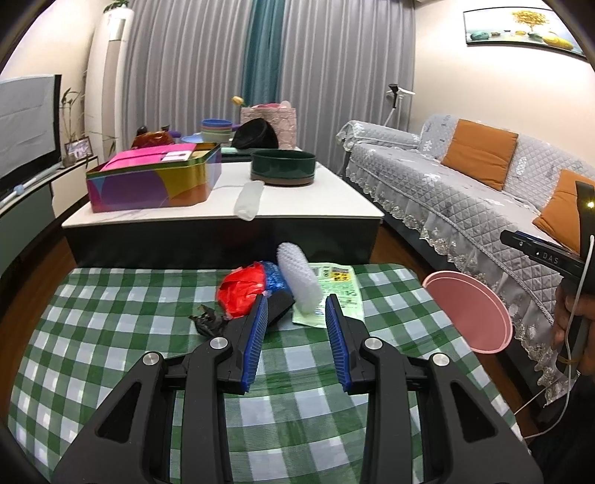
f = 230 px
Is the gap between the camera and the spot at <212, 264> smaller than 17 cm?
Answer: nope
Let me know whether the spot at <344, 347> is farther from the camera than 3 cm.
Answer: yep
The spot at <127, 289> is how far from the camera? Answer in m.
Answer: around 0.290 m
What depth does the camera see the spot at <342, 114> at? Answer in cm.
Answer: around 196.5 cm
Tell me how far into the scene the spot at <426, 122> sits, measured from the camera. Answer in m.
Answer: around 1.590 m
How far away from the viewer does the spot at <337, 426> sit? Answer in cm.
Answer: around 17.0 cm
